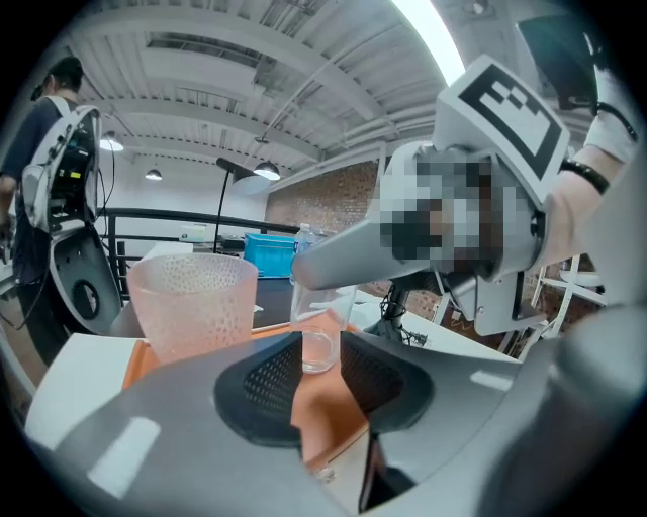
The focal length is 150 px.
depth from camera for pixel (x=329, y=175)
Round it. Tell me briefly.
From the lens, pixel (x=329, y=175) is about 3.27 metres away.
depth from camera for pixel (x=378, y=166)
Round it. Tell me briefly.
From the lens, pixel (x=378, y=166) is about 2.30 metres away.
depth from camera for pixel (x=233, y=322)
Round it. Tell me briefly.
From the lens, pixel (x=233, y=322) is about 0.07 metres away.
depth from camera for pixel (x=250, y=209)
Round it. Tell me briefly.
From the lens, pixel (x=250, y=209) is about 4.91 metres away.
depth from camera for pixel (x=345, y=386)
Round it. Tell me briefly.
From the lens, pixel (x=345, y=386) is about 0.11 metres away.
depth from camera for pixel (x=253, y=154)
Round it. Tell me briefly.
From the lens, pixel (x=253, y=154) is about 3.85 metres away.
